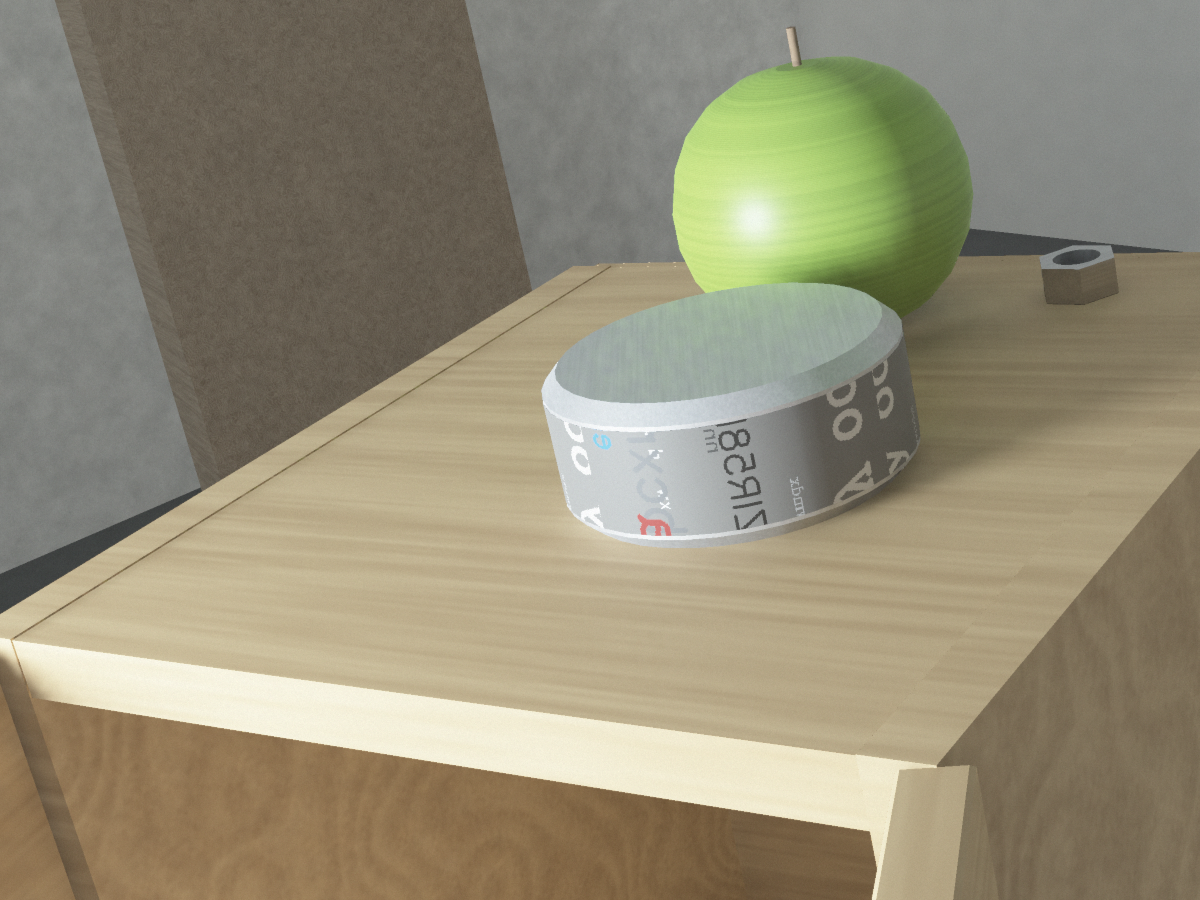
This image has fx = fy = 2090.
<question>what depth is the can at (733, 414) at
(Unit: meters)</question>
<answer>0.45 m.</answer>
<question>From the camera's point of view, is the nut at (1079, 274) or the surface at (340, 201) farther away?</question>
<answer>The surface at (340, 201).</answer>
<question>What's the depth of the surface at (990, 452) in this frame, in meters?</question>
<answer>0.48 m.</answer>
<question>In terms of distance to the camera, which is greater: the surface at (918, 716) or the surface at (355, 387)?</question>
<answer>The surface at (355, 387).</answer>
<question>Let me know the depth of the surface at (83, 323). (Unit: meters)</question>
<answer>4.25 m.</answer>
